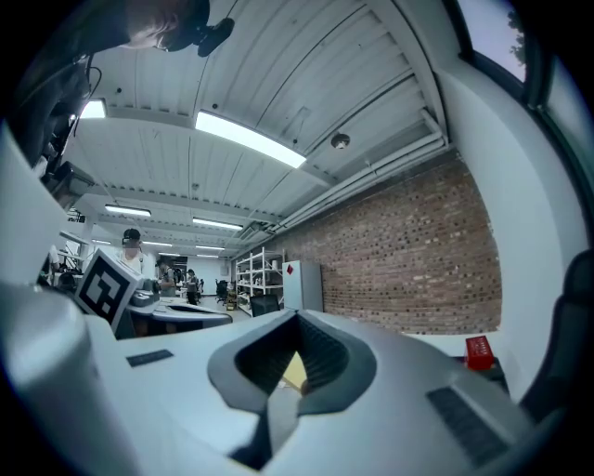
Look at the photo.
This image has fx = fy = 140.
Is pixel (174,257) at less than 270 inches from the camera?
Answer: yes
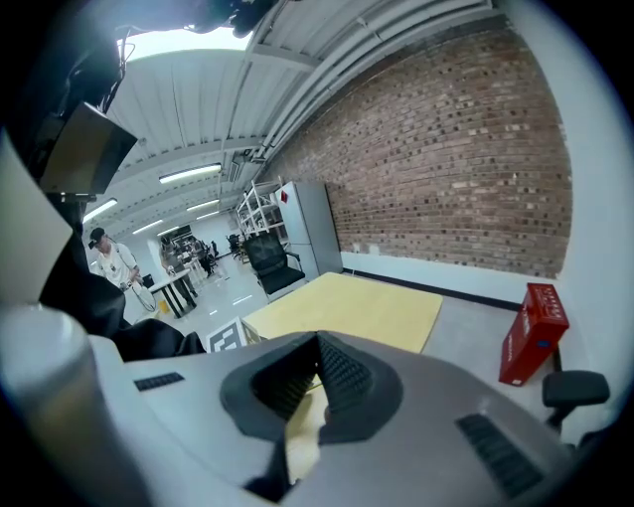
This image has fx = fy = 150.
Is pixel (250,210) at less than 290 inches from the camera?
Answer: yes
